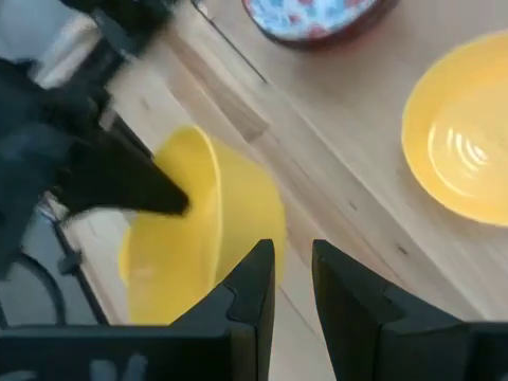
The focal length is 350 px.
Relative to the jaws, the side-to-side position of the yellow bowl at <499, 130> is 15 centimeters to the right.
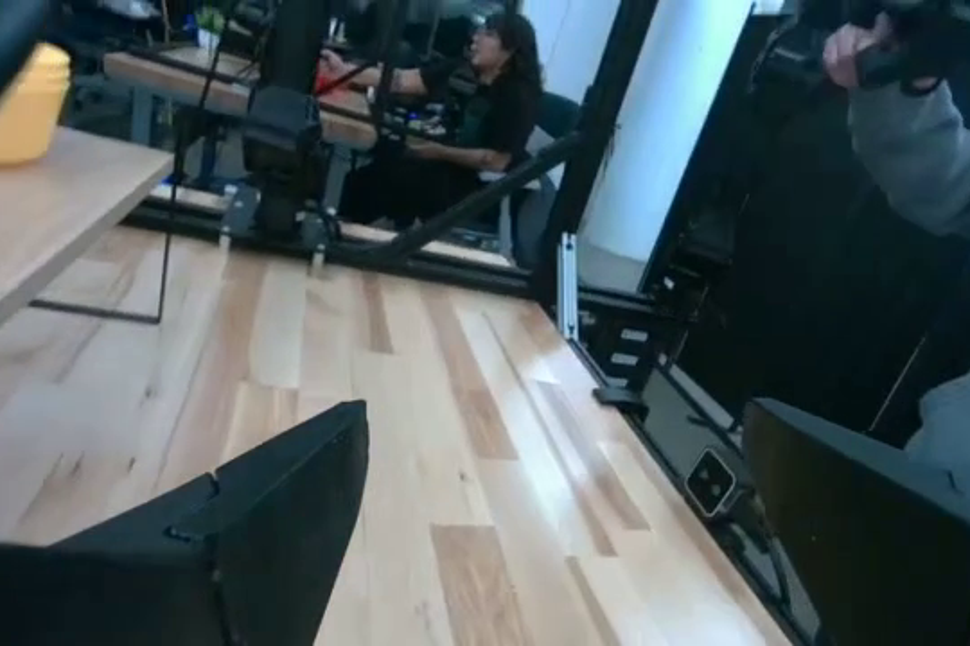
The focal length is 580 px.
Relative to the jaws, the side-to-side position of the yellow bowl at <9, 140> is 28 centimeters to the left.
